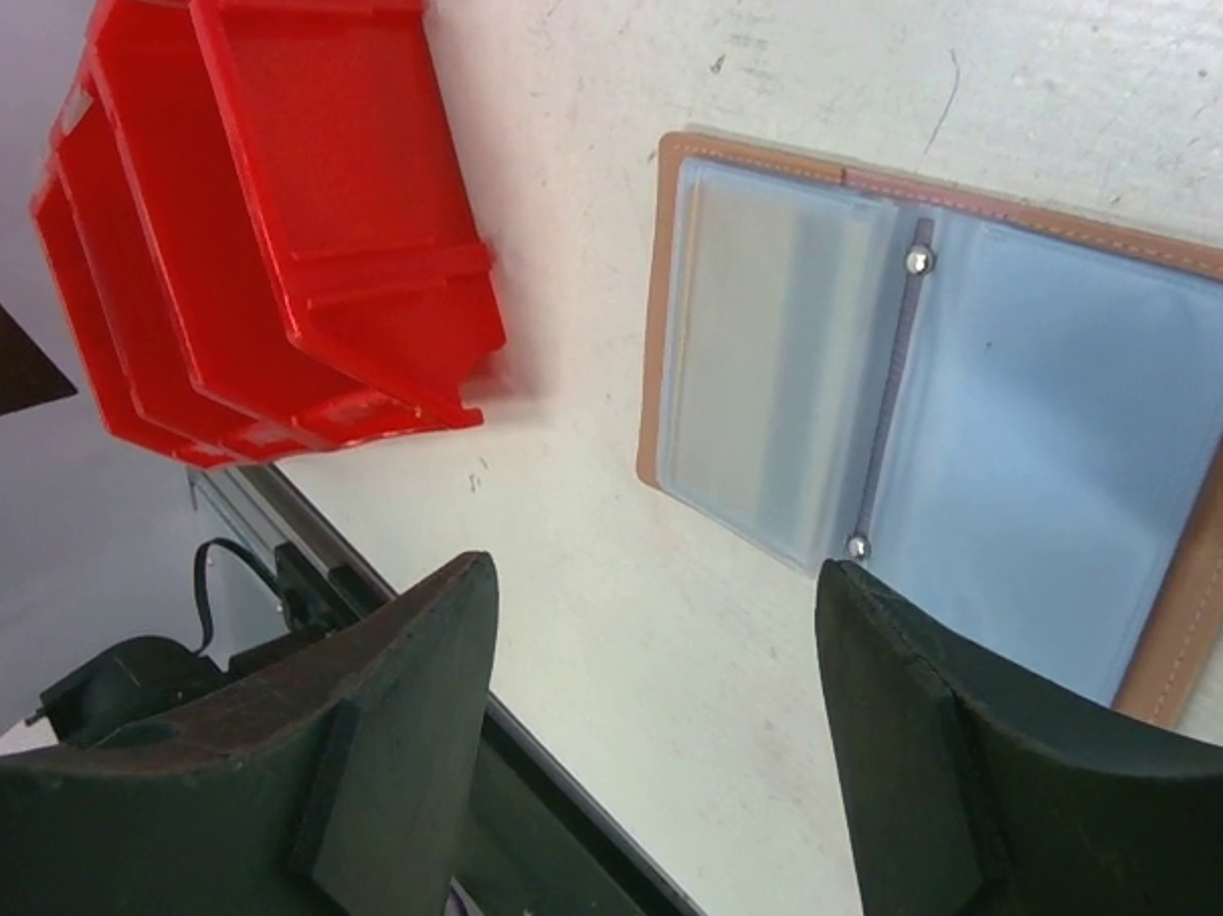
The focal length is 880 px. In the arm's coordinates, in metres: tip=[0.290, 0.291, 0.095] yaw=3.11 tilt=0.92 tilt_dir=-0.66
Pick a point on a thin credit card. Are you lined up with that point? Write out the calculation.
Thin credit card: pixel (7, 377)
Where the gripper would land, going straight down: (914, 454)
Gap right in the image ~ -0.445 m
Gap up in the image ~ -0.051 m (as if seen from straight overhead; perspective puts the point's pixel above the landing spot)
Image right, in the arm's axes = (cos(yaw), sin(yaw)) = (cos(3.11), sin(3.11)) = (-1.000, 0.032)
Image up, in the arm's axes = (-sin(yaw), cos(yaw)) = (-0.032, -1.000)
Move = gap right * image right + gap up * image up = -0.445 * (-1.000, 0.032) + (-0.051) * (-0.032, -1.000) = (0.447, 0.037) m
New position = tip + move = (0.290, 0.291) + (0.447, 0.037) = (0.737, 0.328) m
Length of the move = sqrt(0.447**2 + 0.037**2) = 0.449 m
Lined up (within 0.02 m)? 0.449 >= 0.02, so no
